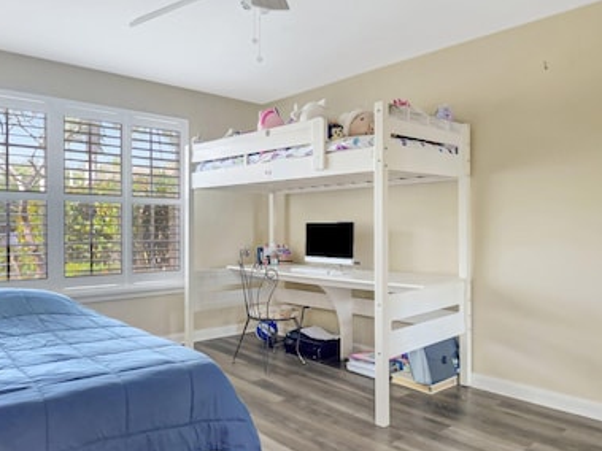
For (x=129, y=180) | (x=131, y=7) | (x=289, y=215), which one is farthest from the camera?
(x=289, y=215)

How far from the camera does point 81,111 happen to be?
3.91m

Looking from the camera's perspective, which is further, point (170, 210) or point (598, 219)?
point (170, 210)

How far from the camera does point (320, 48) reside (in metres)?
3.65

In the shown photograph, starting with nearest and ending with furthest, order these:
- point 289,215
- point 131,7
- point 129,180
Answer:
point 131,7 < point 129,180 < point 289,215

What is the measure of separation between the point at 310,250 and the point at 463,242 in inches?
55.4

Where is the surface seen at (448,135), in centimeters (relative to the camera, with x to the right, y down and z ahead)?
(96, -59, 336)

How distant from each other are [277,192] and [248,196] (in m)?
0.32

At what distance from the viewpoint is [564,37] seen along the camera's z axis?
3133mm

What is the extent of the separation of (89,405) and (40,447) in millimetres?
178

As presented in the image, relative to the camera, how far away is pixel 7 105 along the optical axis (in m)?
3.52

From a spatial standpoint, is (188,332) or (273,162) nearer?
(273,162)

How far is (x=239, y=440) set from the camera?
6.09ft

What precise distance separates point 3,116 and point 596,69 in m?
3.91

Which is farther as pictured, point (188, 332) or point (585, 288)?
point (188, 332)

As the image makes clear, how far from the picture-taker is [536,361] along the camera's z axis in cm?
324

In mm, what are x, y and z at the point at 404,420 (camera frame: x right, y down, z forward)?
(589, 1130, 2915)

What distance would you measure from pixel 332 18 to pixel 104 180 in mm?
2237

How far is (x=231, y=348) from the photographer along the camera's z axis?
4.39 meters

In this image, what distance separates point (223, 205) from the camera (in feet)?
15.9

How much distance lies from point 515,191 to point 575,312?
2.69 feet

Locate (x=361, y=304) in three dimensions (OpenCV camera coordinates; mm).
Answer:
(488, 655, 4163)

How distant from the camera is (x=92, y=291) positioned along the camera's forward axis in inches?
152
